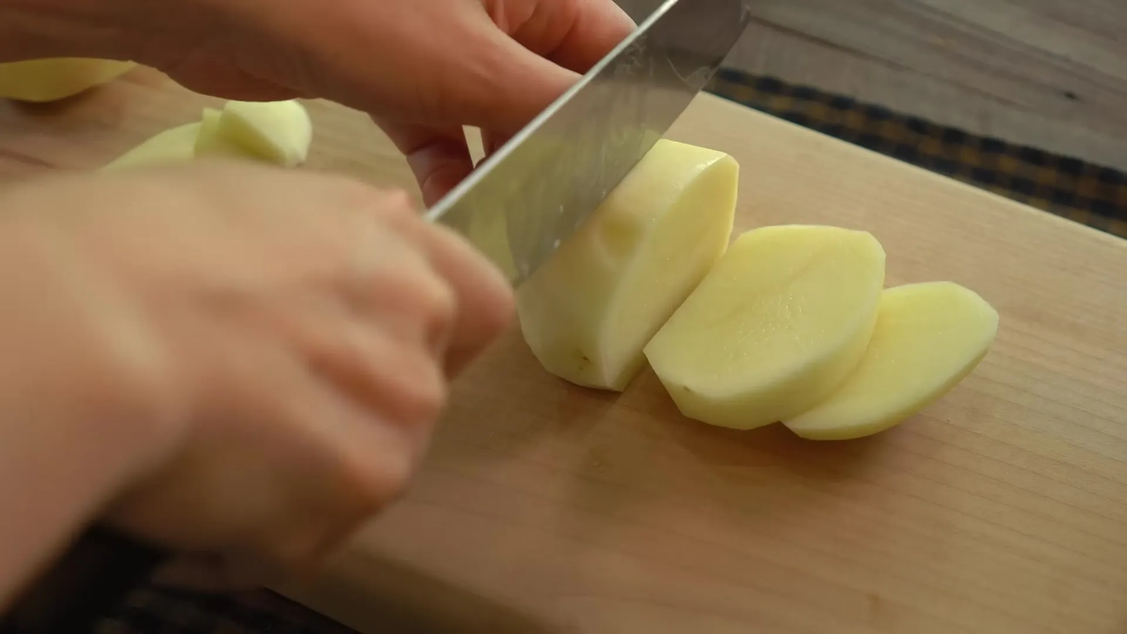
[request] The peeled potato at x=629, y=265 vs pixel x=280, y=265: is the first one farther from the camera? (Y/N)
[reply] Y
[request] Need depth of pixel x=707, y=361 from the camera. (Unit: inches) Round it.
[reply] Roughly 13 inches from the viewpoint.
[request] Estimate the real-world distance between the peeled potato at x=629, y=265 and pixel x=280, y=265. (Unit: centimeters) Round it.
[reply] Somewhere around 15 centimeters.
